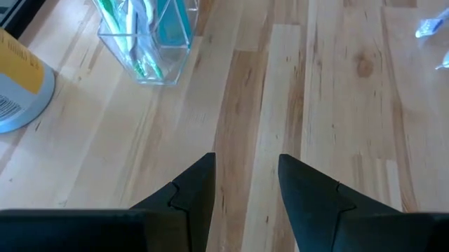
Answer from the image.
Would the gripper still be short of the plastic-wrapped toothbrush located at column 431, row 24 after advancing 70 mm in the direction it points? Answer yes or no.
yes
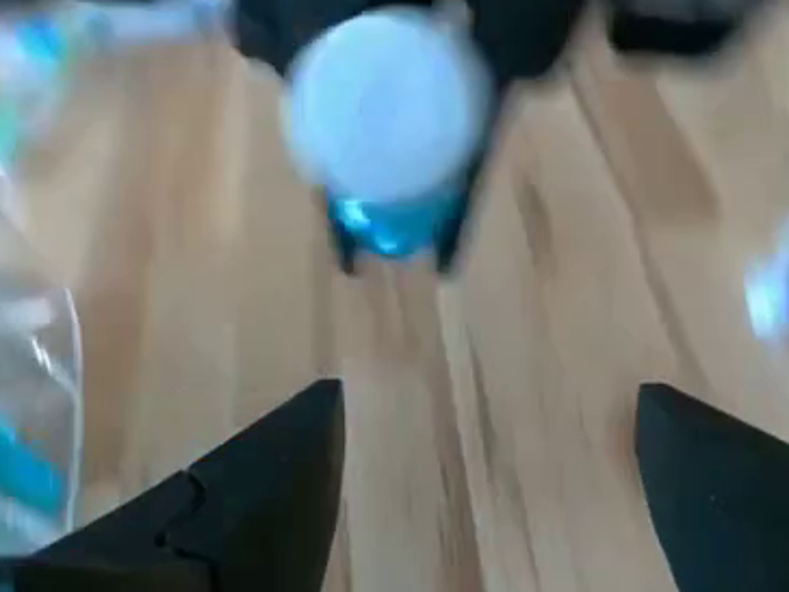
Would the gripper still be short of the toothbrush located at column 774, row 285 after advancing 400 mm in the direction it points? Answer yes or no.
no
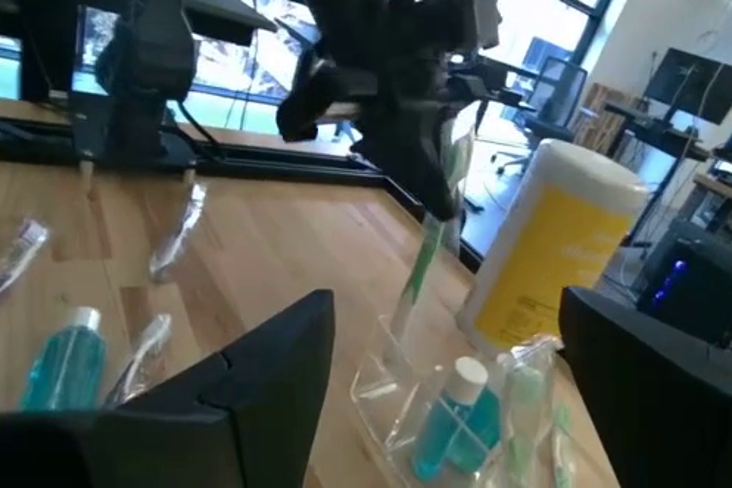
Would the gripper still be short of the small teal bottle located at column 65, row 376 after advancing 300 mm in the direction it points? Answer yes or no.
no
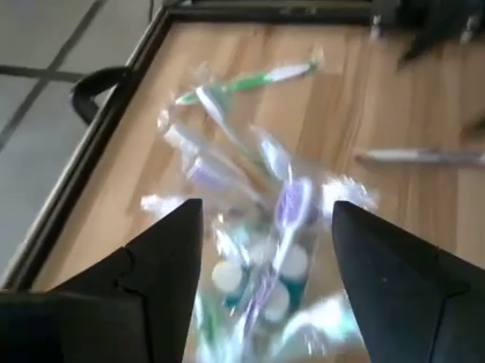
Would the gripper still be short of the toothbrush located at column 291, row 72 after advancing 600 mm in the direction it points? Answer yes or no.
no
